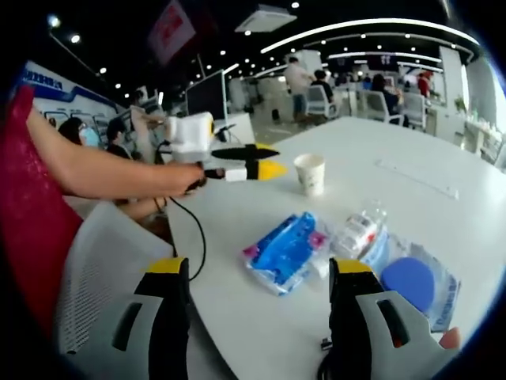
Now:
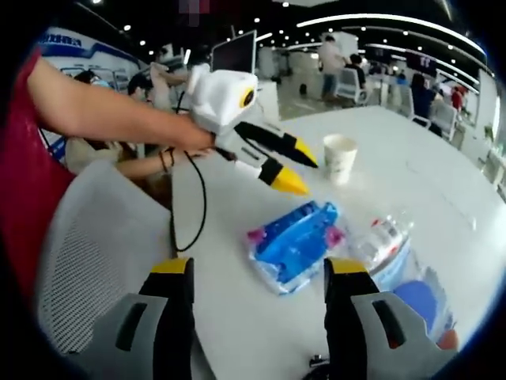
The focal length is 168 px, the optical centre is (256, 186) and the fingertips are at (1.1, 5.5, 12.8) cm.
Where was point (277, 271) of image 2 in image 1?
[273, 275]
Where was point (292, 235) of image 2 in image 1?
[279, 245]
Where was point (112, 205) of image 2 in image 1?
[121, 243]
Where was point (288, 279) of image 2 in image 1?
[284, 280]
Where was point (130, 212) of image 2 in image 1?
[137, 250]
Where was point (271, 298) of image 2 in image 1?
[272, 299]
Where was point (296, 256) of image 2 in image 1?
[287, 261]
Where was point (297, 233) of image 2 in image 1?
[284, 242]
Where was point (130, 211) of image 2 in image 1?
[137, 249]
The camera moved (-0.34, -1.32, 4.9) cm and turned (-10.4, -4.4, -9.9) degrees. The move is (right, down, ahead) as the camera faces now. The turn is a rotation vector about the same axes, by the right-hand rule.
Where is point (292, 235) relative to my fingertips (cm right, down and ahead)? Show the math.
Match in image 1: (279, 245)
Lens distortion: small
Without the rotation = (279, 245) rotated by (10.4, 4.4, 9.9) degrees = (283, 217)
Disparity in y = 217 - 235 = -18 px
Pixels from centre = 217 - 186 = 31 px
Depth = (focal length · move down - pixels from centre · move ahead) / disparity = (168 · (-1.32) - 31 · 4.9) / (-18) = (-221.76 - 151.9) / (-18) = -373.66 / (-18) = 20.8 cm
Right of the camera ≈ 4.6 cm
Down from the camera ≈ 6.3 cm
Offset = (right, down, depth) - fingertips = (4.6, 6.3, 20.8) - (1.1, 5.5, 12.8) = (3.5, 0.8, 8.0) cm
Would closing now pinch that exact spot? no
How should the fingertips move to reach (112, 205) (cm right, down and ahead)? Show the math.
Match in image 1: (121, 243)
Lens distortion: large, but it has little effect on this depth
Without the rotation = (121, 243) rotated by (10.4, 4.4, 9.9) degrees = (140, 188)
Disparity in x = 140 - 112 = 28 px
Pixels from centre = 140 - 256 = -116 px
Depth = (focal length · move right - pixels from centre · move ahead) / disparity = (168 · (-0.34) - (-116) · 4.9) / 28 = (-57.12 - (-568.4)) / 28 = 511.28 / 28 = 18.3 cm
Right of the camera ≈ -21.6 cm
Down from the camera ≈ 2.8 cm
Offset = (right, down, depth) - fingertips = (-21.6, 2.8, 18.3) - (1.1, 5.5, 12.8) = (-22.7, -2.7, 5.5) cm
Would closing now pinch that exact spot? no
